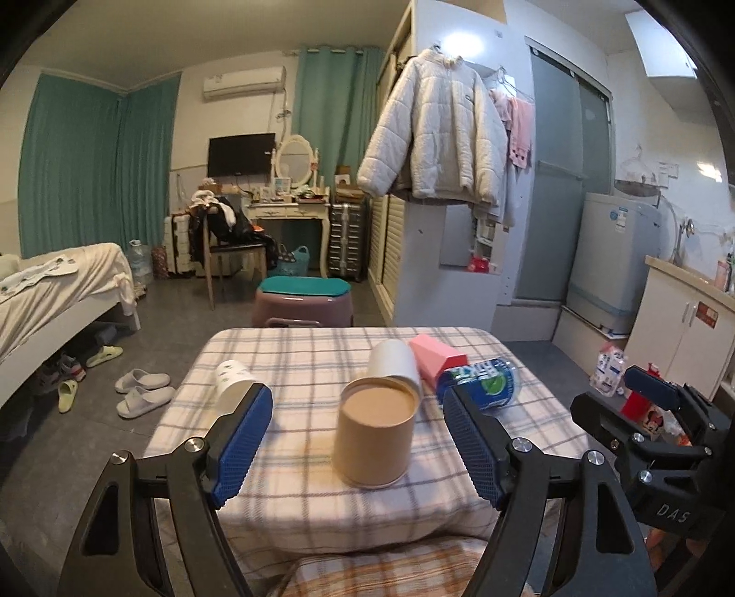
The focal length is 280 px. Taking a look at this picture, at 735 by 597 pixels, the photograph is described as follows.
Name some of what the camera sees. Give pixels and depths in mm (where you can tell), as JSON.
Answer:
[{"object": "brown paper cup", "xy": [375, 434], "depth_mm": 224}, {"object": "teal cushion", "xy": [305, 286], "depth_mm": 956}, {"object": "plaid-covered table", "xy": [294, 459], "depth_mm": 275}, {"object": "bed", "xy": [55, 294]}]

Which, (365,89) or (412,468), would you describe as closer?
(412,468)

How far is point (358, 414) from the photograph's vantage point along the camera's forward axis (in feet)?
0.79

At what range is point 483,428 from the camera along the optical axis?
81mm

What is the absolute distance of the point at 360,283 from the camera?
2594mm

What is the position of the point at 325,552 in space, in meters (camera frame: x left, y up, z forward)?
(0.035, -0.264, 0.229)

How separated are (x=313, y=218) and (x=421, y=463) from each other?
2.57 m

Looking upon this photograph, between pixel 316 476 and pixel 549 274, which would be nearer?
pixel 316 476

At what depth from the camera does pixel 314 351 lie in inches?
19.33

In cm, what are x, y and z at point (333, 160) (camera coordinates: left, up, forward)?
(22.8, 150.9, 247.5)

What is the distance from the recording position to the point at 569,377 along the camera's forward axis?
127.7 centimetres

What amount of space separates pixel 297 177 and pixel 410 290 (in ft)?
5.98

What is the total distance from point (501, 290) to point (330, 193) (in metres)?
1.79

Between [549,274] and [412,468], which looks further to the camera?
[549,274]

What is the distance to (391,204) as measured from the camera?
1.94 metres

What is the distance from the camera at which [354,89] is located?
2182mm

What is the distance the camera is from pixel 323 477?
25.7cm

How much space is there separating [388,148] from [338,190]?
4.809 ft
